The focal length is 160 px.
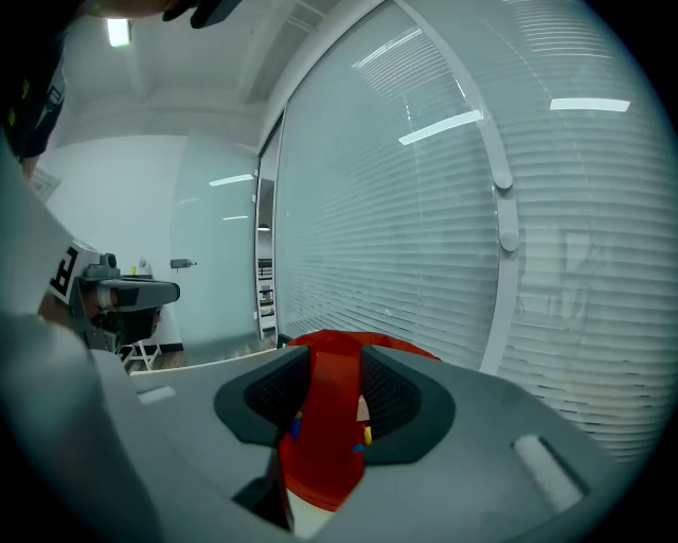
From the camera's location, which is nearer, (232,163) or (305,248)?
(305,248)

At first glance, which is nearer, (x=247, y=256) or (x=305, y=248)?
(x=305, y=248)

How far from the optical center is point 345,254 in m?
0.479

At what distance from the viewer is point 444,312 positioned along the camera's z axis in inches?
10.43

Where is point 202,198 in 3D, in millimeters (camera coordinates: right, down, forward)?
(-1399, -719, 1288)

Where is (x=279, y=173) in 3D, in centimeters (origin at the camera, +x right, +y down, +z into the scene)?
(-39.1, -63.4, 94.3)

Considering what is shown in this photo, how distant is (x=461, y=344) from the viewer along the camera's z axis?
23.6 cm

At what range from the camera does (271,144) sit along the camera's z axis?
1.400 metres

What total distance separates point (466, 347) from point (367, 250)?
310mm

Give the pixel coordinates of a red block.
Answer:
[329, 409]

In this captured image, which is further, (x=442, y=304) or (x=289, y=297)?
(x=289, y=297)

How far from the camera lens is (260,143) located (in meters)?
1.530

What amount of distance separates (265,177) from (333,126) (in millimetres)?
1601

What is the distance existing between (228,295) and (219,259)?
1.341 feet

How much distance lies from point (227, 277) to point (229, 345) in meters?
0.814

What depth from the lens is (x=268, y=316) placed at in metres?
2.050

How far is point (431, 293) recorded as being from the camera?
0.285m

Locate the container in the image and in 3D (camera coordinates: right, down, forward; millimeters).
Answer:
[396, 342], at (73, 92, 181)

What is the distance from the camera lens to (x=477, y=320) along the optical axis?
217mm
